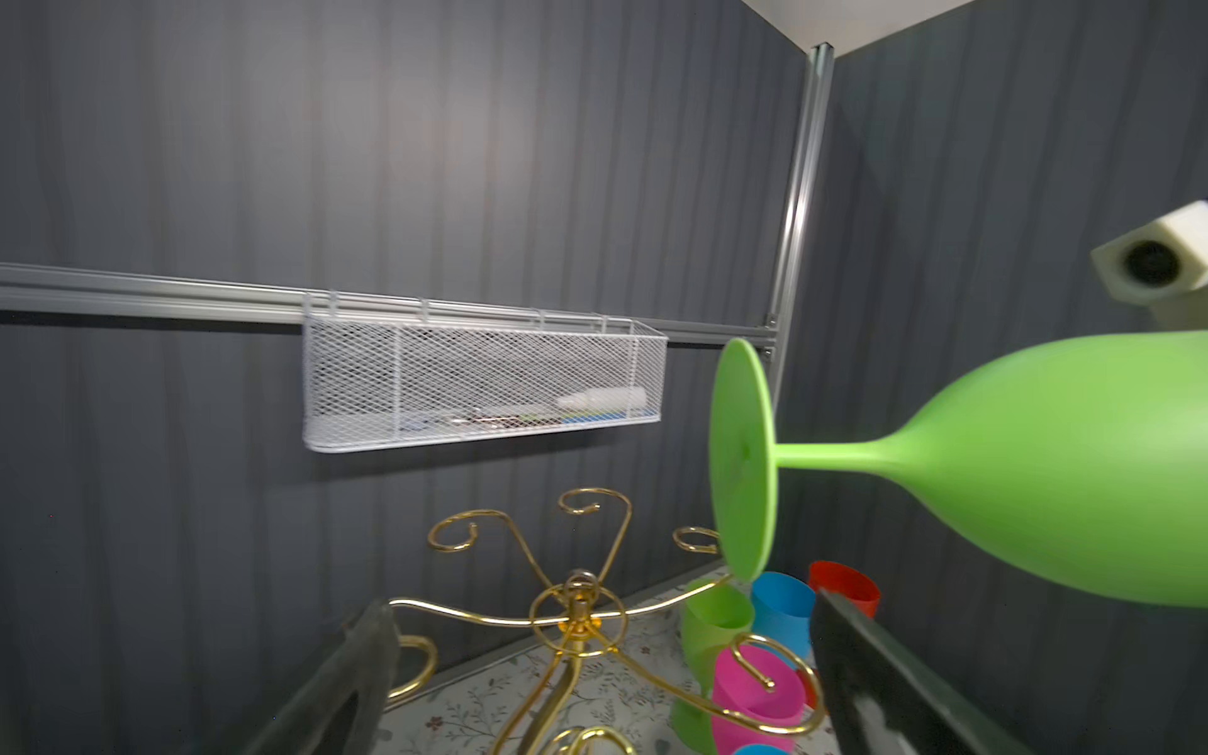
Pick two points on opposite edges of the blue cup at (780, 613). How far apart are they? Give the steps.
Actual size ≈ 8.5 cm
Edges: (778, 641), (785, 575)
Apparent size = √((785 − 778)² + (641 − 575)²) = 66 px
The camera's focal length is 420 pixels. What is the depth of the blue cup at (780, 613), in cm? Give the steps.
Distance = focal length × actual size / apparent size = 420 × 8.5 / 66 = 54.1 cm
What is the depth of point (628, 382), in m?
0.545
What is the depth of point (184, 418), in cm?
39.4
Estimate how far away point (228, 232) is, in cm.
38.6
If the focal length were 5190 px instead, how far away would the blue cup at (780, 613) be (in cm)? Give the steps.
Distance = focal length × actual size / apparent size = 5190 × 8.5 / 66 = 668.4 cm
